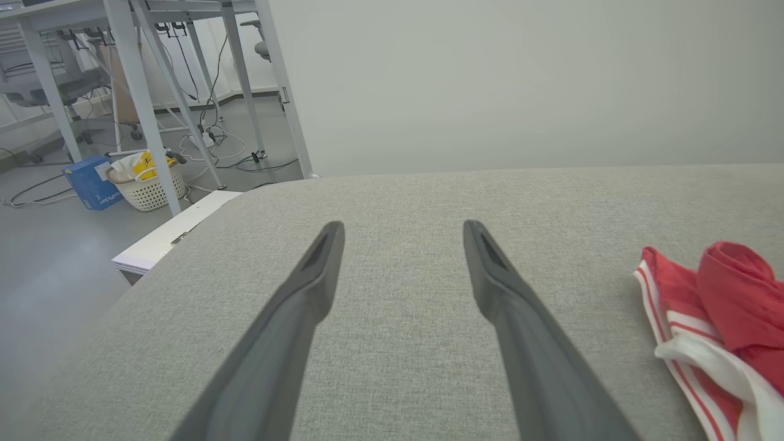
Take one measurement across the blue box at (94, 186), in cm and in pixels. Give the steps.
Physical size ≈ 22.9 cm
Opposite edges: (84, 160), (103, 209)
Size in pixels = √((103 - 84)² + (209 - 160)²) = 53 px
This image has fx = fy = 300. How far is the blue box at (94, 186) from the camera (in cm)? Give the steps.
Depth = focal length × physical size / size in pixels = 300 × 22.9 / 53 = 129.6 cm
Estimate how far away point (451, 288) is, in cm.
24.8
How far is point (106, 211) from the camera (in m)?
1.361
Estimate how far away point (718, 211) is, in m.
0.295
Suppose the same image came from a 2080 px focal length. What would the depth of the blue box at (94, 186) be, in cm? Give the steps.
Depth = focal length × physical size / size in pixels = 2080 × 22.9 / 53 = 898.7 cm
